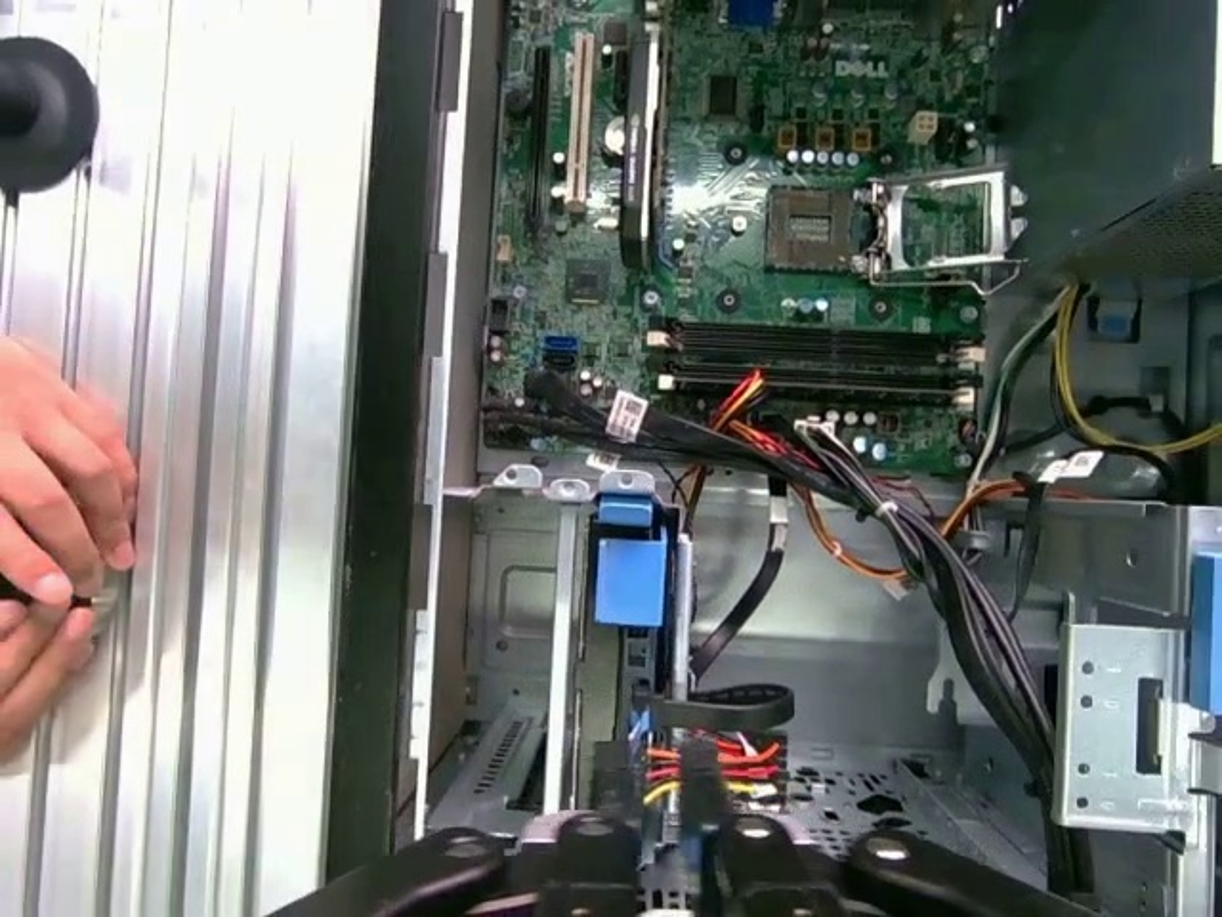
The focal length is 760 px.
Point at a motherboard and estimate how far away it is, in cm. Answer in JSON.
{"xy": [690, 230], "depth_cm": 37.8}
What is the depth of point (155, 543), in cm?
40.3
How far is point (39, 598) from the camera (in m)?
0.349
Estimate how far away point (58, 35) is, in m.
0.413
